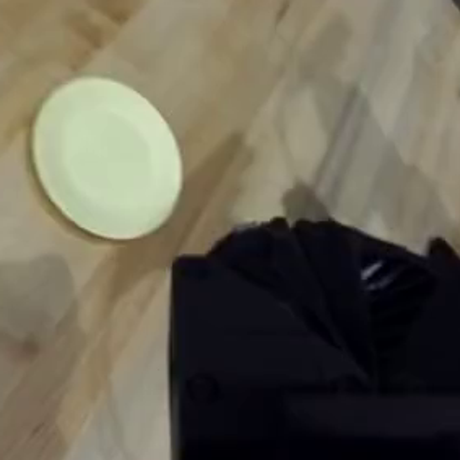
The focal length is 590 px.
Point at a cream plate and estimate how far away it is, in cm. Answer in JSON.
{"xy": [108, 156], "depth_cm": 40.4}
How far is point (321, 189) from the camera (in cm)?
53.3
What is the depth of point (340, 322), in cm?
14.9
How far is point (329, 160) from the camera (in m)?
0.55
